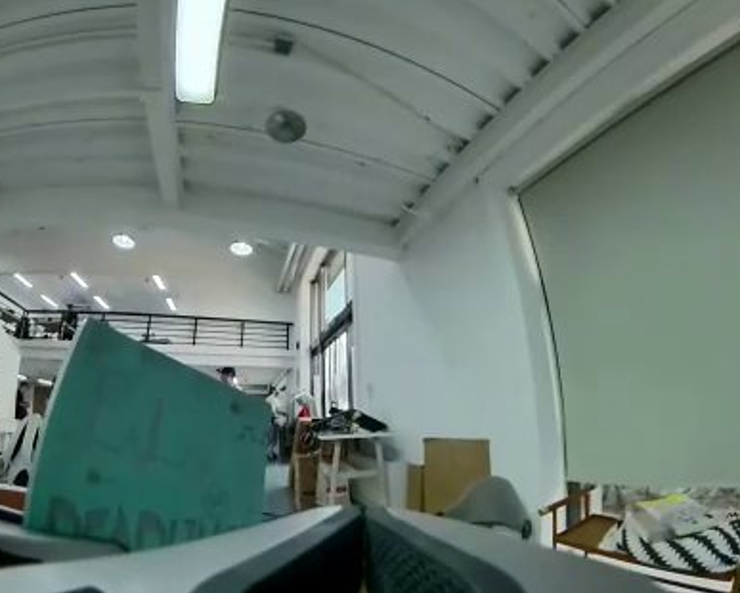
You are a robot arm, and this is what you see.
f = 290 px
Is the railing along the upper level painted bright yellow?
No, the railing is black.

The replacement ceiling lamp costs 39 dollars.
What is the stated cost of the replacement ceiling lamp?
39 dollars.

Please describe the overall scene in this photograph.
The photograph shows a spacious, bright interior with a white, ribbed ceiling and an upper level at the far end. A large green panel with faint lettering stands on the left, while cardboard and a wooden-framed seat with a patterned black-and-white item appear on the right. Part of the gripper is visible along the bottom edge.

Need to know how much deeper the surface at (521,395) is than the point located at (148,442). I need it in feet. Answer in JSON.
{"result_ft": 4}

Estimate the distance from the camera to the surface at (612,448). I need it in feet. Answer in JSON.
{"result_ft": 3}

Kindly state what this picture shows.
The picture shows a low-angle view of a large white indoor workspace with a green panel, various furnishings and a mezzanine in the background.

